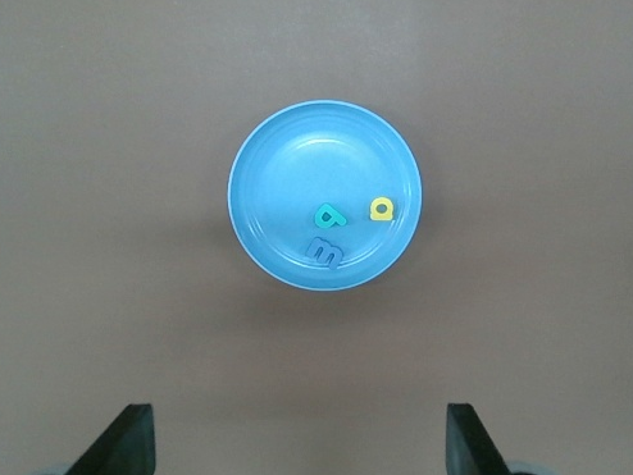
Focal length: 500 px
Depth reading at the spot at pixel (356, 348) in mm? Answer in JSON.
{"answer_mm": 572}

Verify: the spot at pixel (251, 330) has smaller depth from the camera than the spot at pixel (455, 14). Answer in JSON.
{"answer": false}

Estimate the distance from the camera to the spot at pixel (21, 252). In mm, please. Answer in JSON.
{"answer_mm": 549}

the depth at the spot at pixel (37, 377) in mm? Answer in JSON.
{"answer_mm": 582}

